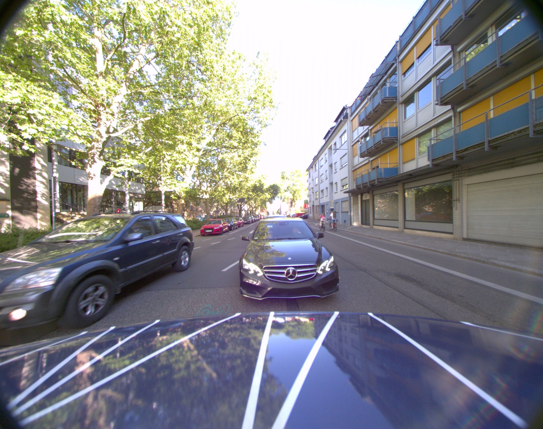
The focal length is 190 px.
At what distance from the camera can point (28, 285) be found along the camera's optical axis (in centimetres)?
236

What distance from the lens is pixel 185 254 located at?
561 centimetres

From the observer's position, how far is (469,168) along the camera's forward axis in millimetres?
8426

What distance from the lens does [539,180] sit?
6.29 m

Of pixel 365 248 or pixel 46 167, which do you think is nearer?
pixel 365 248

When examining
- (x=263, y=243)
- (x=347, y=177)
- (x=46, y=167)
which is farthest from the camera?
(x=347, y=177)

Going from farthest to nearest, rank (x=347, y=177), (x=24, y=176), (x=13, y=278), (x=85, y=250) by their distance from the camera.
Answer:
(x=347, y=177) > (x=24, y=176) > (x=85, y=250) > (x=13, y=278)

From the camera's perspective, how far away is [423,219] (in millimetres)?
16758

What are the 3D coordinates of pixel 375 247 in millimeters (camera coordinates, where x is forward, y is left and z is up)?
(9578, -5168, -1538)

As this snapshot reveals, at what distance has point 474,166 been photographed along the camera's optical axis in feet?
27.0

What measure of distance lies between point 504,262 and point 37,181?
82.8 ft

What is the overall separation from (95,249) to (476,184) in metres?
13.0

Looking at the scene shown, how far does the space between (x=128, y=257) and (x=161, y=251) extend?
0.90 m

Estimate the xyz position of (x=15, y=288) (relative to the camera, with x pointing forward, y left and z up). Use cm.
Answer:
(230, 311, -87)

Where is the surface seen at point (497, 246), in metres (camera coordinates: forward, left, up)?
(7.46, -8.81, -1.15)

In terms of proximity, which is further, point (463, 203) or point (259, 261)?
point (463, 203)

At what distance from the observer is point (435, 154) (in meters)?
8.48

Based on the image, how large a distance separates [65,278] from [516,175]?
12585 mm

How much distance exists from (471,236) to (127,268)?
12.6 m

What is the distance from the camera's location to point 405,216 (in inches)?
506

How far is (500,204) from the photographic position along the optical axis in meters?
7.37

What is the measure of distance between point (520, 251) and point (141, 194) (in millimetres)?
39039

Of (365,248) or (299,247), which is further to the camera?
(365,248)
